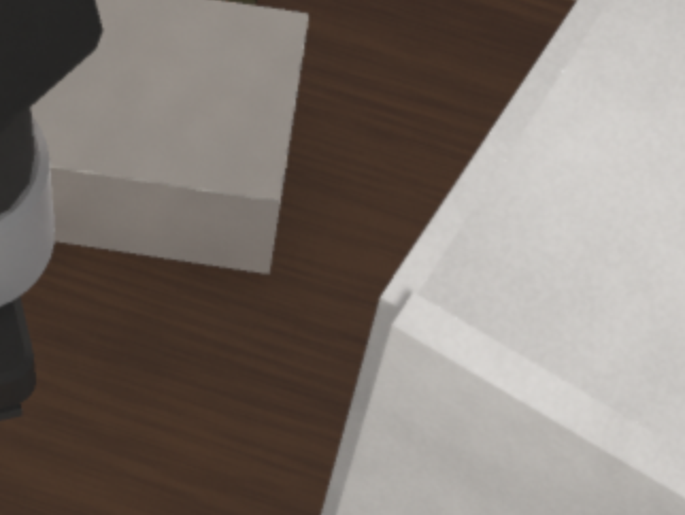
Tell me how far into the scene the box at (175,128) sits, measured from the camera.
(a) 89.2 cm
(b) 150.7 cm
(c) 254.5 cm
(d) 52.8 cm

(a)

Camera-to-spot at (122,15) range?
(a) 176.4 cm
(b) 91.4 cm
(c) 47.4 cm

(b)

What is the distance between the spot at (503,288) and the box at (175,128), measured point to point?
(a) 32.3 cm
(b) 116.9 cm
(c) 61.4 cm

(c)

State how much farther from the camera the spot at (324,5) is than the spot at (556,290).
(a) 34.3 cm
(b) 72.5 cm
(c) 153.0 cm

(b)

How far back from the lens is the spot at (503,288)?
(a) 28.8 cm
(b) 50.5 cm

(a)

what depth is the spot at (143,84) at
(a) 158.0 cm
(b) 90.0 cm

(b)

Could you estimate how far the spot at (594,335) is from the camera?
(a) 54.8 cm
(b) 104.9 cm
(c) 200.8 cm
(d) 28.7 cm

(d)

